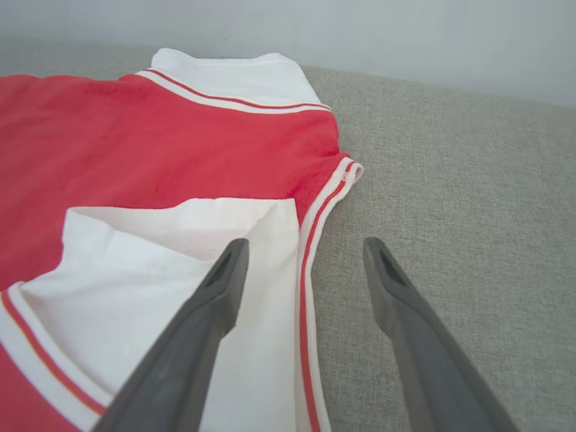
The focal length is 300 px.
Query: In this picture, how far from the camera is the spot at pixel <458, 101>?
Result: 24.1 cm.
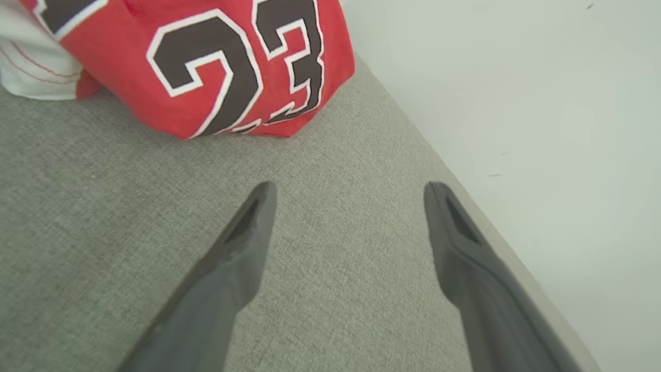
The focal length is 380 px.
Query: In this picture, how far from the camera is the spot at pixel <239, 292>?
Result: 8.2 cm.
